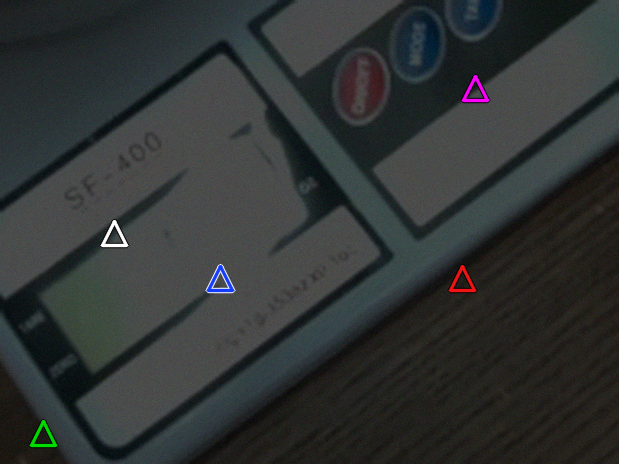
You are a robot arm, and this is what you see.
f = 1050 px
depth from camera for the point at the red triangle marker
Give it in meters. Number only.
0.217
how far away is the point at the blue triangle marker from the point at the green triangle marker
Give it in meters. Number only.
0.051
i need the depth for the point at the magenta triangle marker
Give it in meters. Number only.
0.210
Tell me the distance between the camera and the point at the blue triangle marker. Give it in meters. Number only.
0.203
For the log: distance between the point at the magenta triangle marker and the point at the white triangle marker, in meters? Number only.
0.077
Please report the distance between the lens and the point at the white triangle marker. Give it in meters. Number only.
0.205
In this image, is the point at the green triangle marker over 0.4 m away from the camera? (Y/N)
N
